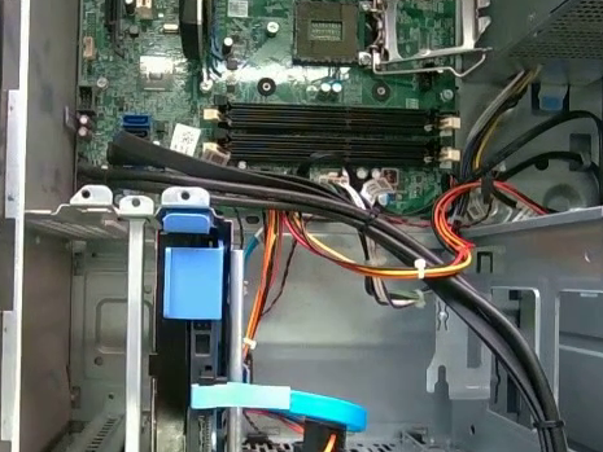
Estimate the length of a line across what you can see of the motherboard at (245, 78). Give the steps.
Real span: about 24.4 cm
Opposite edges: (79, 74), (455, 85)
Span in the image = sqrt((455 - 79)^2 + (85 - 74)^2) = 376 px
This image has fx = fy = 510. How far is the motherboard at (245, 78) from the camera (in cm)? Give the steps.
Distance = focal length * real span / span in the image = 510 * 24.4 / 376 = 33.1 cm
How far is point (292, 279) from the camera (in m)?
0.347
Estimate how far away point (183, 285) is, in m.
0.187
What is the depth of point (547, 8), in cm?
25.7
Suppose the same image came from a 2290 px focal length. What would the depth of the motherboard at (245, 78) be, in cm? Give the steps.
Distance = focal length * real span / span in the image = 2290 * 24.4 / 376 = 148.6 cm
